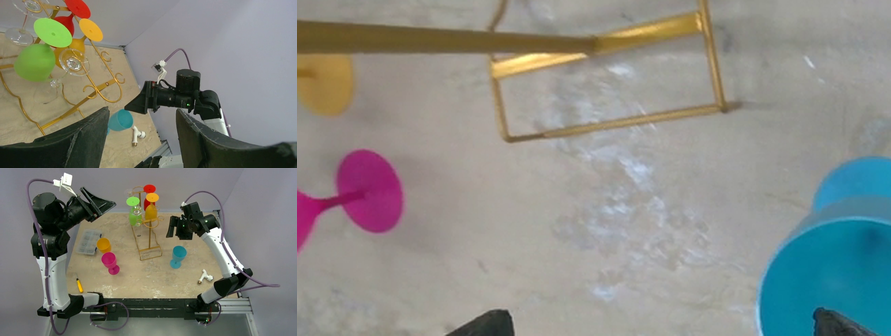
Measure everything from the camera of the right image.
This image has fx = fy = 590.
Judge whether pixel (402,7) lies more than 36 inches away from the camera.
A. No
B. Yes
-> A.
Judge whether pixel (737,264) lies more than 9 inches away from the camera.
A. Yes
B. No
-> A.
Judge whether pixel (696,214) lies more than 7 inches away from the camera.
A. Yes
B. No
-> A.
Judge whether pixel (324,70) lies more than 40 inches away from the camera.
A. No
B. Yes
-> A.
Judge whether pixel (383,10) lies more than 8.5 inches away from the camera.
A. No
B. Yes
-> B.
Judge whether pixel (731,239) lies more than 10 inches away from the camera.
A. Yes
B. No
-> A.
